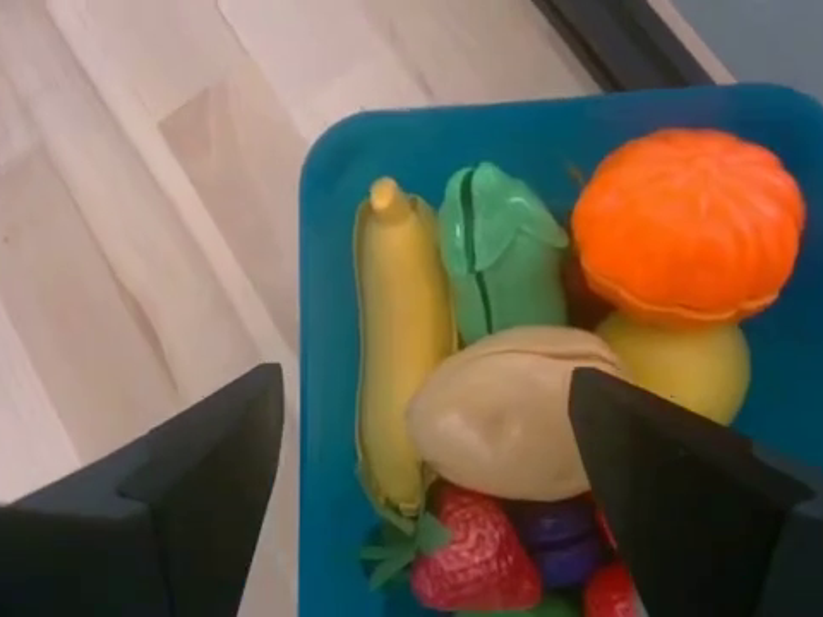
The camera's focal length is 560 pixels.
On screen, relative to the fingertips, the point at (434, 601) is lower.
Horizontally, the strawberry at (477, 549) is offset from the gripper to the right.
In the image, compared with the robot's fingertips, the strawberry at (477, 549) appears lower.
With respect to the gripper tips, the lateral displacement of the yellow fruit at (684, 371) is 6.3 cm to the right.
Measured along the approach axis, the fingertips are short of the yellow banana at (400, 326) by 4.3 cm.
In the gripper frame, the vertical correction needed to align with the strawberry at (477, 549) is 4.6 cm down.
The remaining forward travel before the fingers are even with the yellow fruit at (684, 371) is 2.4 cm.
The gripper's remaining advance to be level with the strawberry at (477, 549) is 0.9 cm.
